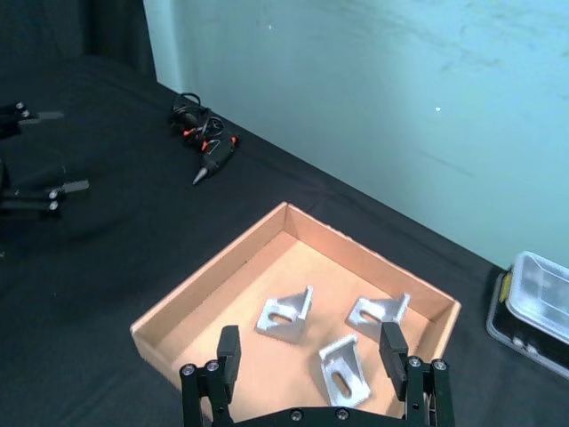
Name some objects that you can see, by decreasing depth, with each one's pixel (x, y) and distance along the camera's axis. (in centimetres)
brown cardboard box: [287, 250]; 38.7 cm
silver metal bracket: [366, 316]; 33.7 cm
silver metal bracket: [284, 318]; 32.4 cm
clear plastic container: [539, 292]; 32.4 cm
silver metal bracket: [345, 382]; 28.2 cm

